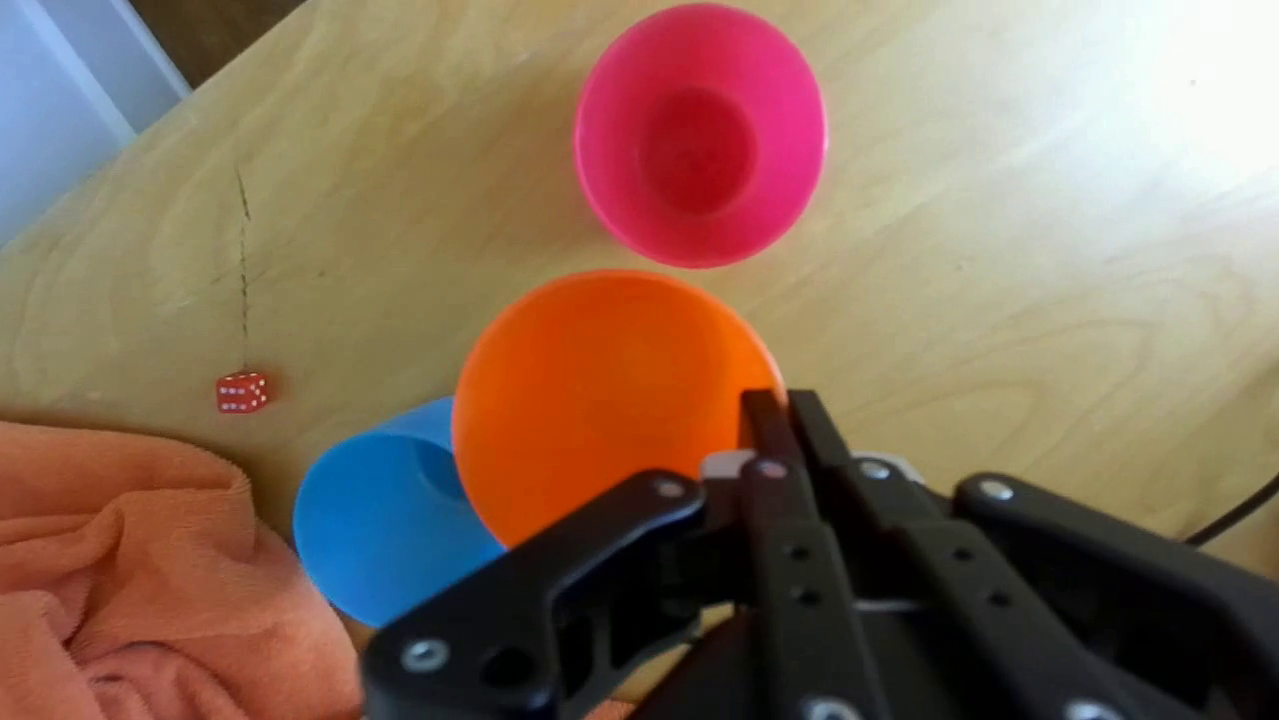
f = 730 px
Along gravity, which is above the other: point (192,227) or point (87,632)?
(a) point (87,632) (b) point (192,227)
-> a
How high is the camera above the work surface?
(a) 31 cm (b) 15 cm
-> a
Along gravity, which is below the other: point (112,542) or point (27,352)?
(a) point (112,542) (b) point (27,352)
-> b
